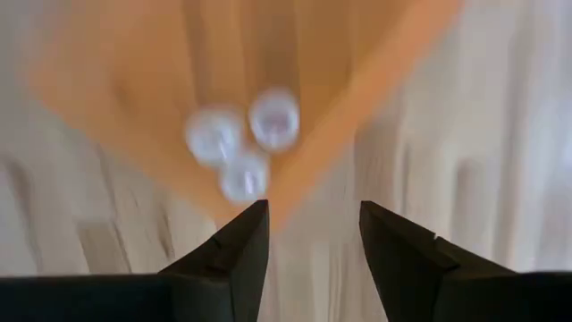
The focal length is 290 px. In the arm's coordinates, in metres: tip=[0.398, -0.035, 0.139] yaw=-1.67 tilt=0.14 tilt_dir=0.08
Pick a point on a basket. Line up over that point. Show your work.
Basket: pixel (117, 63)
Spot straight below the gripper: (306, 145)
Offset right in the picture: about -0.151 m
Offset up in the picture: about 0.066 m
Picture right, in the arm's axes = (cos(yaw), sin(yaw)) = (cos(-1.67), sin(-1.67)) = (-0.099, -0.995)
Picture up, in the arm's axes = (-sin(yaw), cos(yaw)) = (0.995, -0.099)
Move = offset right * picture right + offset up * picture up = -0.151 * (-0.099, -0.995) + 0.066 * (0.995, -0.099) = (0.081, 0.144) m
Target = tip + move = (0.398, -0.035) + (0.081, 0.144) = (0.479, 0.109) m
Distance to move = sqrt(0.081^2 + 0.144^2) = 0.165 m
Already lined up (within 0.02 m)? 0.165 >= 0.02, so no
